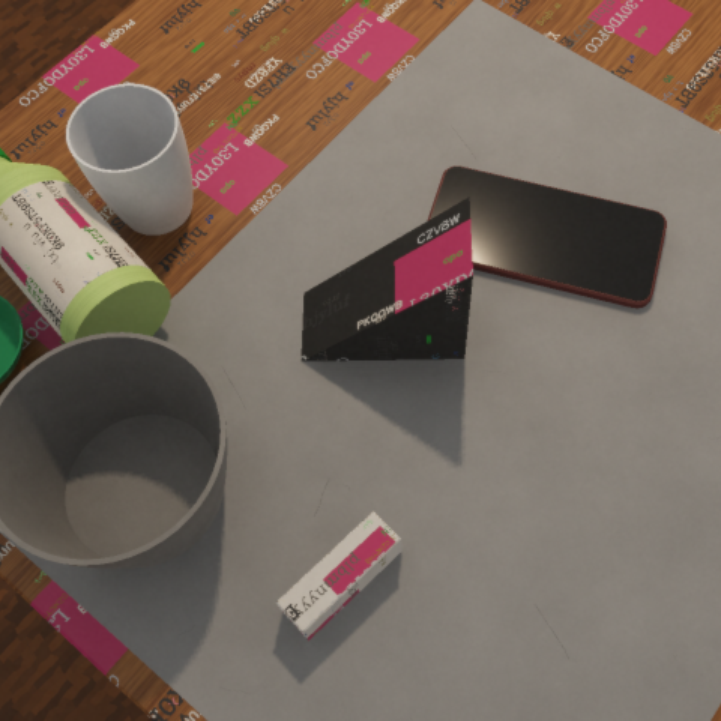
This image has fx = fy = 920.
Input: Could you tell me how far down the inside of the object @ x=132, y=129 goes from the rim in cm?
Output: 8 cm
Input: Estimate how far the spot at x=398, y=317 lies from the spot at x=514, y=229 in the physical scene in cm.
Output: 13 cm
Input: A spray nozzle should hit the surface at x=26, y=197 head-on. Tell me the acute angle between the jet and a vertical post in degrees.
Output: 5 degrees
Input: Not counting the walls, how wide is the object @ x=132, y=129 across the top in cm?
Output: 7 cm
